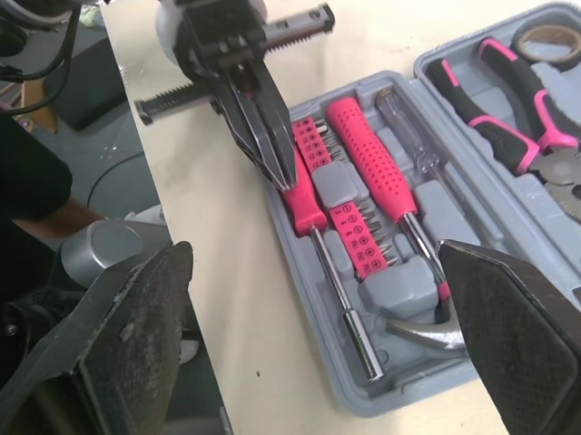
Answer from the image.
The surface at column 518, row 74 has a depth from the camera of 23.7 cm.
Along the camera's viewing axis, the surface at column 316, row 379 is 18.7 cm out.
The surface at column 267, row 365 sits 19.5 cm from the camera.
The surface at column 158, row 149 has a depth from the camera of 28.9 cm.
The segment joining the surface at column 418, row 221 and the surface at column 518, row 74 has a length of 12.8 cm.
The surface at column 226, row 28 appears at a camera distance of 18.7 cm.
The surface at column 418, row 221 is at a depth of 21.0 cm.
